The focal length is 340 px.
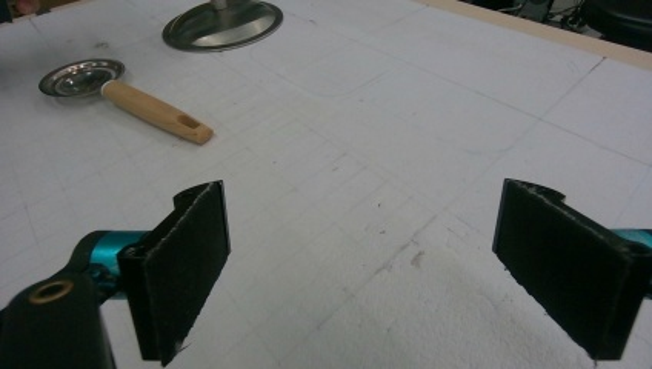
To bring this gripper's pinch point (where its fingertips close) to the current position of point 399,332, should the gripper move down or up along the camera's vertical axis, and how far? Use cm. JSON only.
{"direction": "down", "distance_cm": 6.3}

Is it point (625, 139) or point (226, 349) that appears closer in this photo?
point (226, 349)

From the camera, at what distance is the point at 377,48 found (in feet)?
1.145

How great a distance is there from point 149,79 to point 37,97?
0.107 m

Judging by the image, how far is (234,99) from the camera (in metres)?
0.300

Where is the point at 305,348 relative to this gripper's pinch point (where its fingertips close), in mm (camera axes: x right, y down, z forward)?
(-18, 69, 42)

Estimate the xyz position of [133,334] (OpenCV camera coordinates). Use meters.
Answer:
(-0.095, 0.074, 0.164)

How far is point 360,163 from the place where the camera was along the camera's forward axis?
0.234 m

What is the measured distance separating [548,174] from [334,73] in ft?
0.653

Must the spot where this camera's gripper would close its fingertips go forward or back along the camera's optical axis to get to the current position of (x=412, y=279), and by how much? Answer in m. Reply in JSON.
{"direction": "forward", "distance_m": 0.061}

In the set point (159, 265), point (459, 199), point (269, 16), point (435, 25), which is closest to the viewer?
point (159, 265)

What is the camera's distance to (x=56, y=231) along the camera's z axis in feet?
0.691

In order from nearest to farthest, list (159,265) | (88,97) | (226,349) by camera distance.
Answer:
(159,265), (226,349), (88,97)

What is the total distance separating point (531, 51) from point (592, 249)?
1.078 feet

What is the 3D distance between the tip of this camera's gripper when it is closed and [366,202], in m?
0.100

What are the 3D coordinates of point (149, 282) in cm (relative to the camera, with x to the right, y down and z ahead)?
(-3.3, 1.8, 6.2)

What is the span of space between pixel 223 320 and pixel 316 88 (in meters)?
0.212

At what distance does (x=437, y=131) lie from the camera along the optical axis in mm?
253

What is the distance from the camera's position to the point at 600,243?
0.066m

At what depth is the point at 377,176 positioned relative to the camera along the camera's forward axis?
8.85 inches

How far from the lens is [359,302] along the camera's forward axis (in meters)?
0.167

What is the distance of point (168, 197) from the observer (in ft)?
0.735

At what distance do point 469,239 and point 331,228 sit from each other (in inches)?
3.09

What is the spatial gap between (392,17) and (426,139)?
0.736 ft

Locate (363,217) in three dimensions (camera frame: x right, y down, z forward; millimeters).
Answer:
(23, 20, 202)

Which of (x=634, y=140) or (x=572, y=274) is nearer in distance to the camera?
(x=572, y=274)

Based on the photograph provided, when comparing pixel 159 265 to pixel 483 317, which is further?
pixel 483 317
